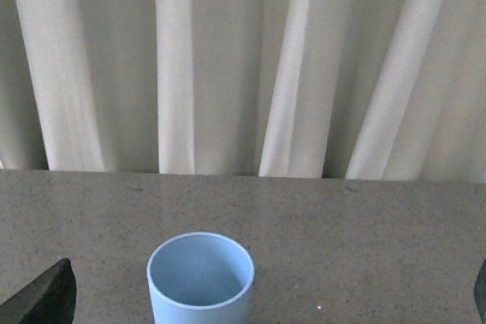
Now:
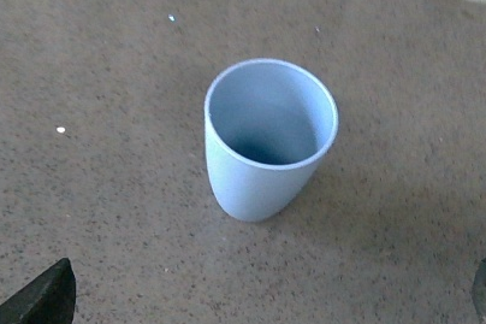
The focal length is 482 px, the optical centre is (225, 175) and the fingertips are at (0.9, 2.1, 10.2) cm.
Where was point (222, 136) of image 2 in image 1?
[164, 293]
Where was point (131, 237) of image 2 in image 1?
out of view
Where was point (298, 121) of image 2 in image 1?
[226, 280]
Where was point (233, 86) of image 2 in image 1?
[168, 258]
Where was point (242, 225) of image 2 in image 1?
out of view
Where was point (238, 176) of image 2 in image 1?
out of view
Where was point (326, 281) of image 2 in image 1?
out of view
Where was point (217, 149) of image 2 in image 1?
[161, 303]
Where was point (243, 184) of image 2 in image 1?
out of view
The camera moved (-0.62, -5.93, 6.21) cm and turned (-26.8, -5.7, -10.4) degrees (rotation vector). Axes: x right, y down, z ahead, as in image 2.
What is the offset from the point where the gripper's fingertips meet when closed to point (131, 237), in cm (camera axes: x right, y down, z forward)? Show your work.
Match in image 1: out of view, so can't triangulate
Depth ≈ 34.0 cm
Right of the camera = (x − centre x) × depth ÷ focal length = (131 − 225) × 34.0 ÷ 482 = -6.6 cm
Down from the camera = (y − centre y) × depth ÷ focal length = (237 − 175) × 34.0 ÷ 482 = 4.4 cm
Offset = (right, down, depth) − fingertips = (-6.6, 4.4, 34.0) − (0.9, 2.1, 10.2) = (-7.5, 2.3, 23.8) cm
Between the fingers? no
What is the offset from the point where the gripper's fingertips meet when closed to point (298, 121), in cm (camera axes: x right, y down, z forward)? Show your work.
Match in image 1: (226, 280)
Lens distortion: small
Corrected for the turn = (226, 280) rotated by (26.8, 5.7, 10.4) degrees = (277, 54)
Parallax in y = 54 − 121 = -67 px
Pixels from centre = 54 − 175 = -121 px
Depth = (focal length × move down − pixels from centre × move ahead) ÷ parallax = (482 × (-5.93) − (-121) × 6.21) ÷ (-67) = (-2858.26 − (-751.41)) ÷ (-67) = -2106.85 ÷ (-67) = 31.4 cm
Right of the camera = (x − centre x) × depth ÷ focal length = (298 − 225) × 31.4 ÷ 482 = 4.8 cm
Down from the camera = (y − centre y) × depth ÷ focal length = (121 − 175) × 31.4 ÷ 482 = -3.5 cm
Offset = (right, down, depth) − fingertips = (4.8, -3.5, 31.4) − (0.9, 2.1, 10.2) = (3.9, -5.6, 21.2) cm
Between the fingers? no
